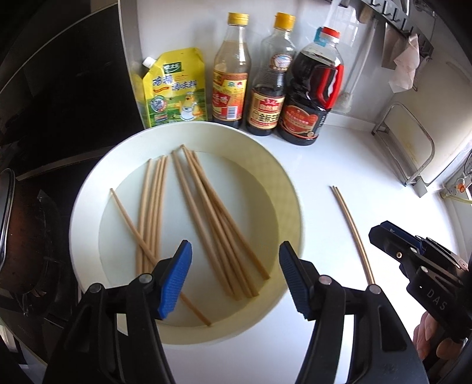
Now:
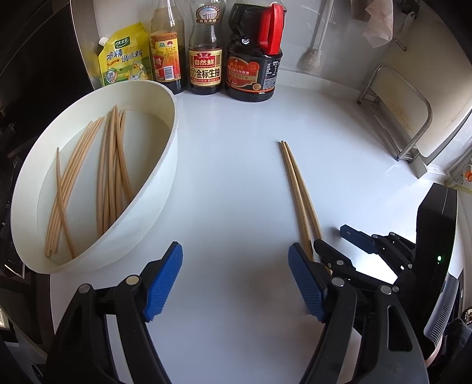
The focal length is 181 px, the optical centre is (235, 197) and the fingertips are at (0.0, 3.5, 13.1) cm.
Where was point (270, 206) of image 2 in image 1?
[336, 243]
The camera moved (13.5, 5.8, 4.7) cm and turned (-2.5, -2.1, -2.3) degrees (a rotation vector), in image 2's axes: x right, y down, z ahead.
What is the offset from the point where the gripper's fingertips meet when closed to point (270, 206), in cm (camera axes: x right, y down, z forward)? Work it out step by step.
Same point in image 1: (336, 243)
Lens distortion: too large to triangulate
Estimated depth ≈ 21.3 cm
Right of the camera = (x - centre x) × depth / focal length = (270 - 235) × 21.3 / 181 = 4.1 cm
Down from the camera = (y - centre y) × depth / focal length = (206 - 197) × 21.3 / 181 = 1.1 cm
From the fingertips = (right, down, depth) - fingertips = (4.1, 1.1, 21.3) - (0.0, 3.5, 13.1) = (4.1, -2.4, 8.2) cm
Between the fingers? no
